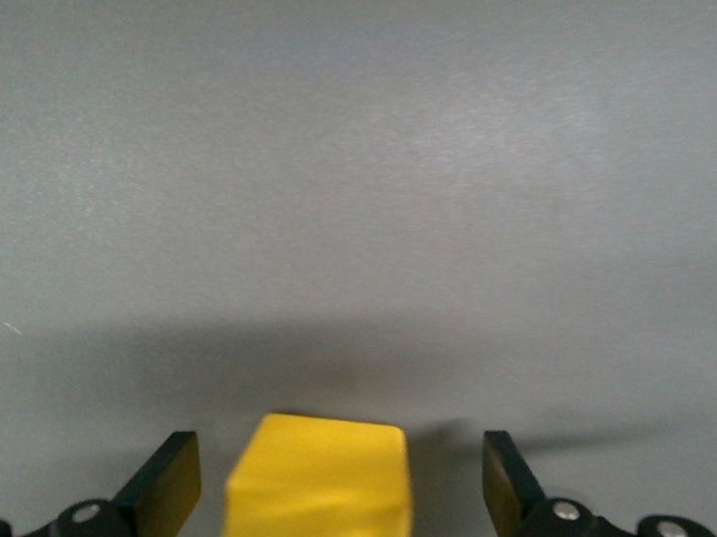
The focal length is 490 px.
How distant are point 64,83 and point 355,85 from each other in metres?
0.097

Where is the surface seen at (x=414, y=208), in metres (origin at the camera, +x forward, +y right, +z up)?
(0.162, 0.019, 0.020)

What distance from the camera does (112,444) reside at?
16.8 centimetres

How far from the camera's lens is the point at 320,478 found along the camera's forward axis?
12.2 centimetres

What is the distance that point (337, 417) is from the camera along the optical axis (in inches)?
6.55

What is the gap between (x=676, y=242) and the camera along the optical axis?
0.161 meters

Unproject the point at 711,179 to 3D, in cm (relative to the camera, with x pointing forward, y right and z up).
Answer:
(15.9, 11.8, 3.0)

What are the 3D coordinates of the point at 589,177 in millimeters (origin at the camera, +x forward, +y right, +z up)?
(160, 77, 30)

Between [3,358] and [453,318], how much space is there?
0.512 ft

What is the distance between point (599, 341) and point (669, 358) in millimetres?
25

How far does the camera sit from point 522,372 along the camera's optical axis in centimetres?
16.4

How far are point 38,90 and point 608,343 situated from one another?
0.210 m

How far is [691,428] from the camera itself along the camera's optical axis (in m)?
0.164

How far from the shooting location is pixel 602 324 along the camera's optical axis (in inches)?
6.42

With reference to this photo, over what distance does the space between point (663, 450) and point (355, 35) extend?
0.176 meters

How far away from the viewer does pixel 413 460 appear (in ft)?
0.547

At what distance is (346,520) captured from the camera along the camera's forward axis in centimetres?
11.4

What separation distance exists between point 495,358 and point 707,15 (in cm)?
13.1
